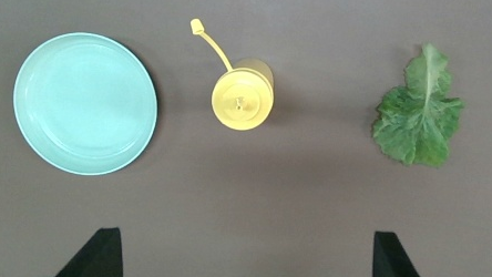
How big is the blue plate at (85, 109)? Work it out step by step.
Real size ≈ 19.6 cm
Edges: (14, 104), (156, 104)
Size in pixels = 156 − 14 = 142 px
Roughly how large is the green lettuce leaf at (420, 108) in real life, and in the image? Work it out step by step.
Real size ≈ 15.9 cm
Edges: (402, 162), (439, 52)
Size in pixels = √((439 − 402)² + (162 − 52)²) = 116 px
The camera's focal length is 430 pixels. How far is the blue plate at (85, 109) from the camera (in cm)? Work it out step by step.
Depth = focal length × real size / size in pixels = 430 × 19.6 / 142 = 59.4 cm
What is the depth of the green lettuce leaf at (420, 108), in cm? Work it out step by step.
Depth = focal length × real size / size in pixels = 430 × 15.9 / 116 = 58.9 cm
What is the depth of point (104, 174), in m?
0.617
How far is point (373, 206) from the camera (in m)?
0.620
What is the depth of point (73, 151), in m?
0.607
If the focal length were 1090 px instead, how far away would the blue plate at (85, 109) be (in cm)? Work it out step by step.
Depth = focal length × real size / size in pixels = 1090 × 19.6 / 142 = 150.5 cm
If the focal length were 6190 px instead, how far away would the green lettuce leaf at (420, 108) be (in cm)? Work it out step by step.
Depth = focal length × real size / size in pixels = 6190 × 15.9 / 116 = 848.5 cm
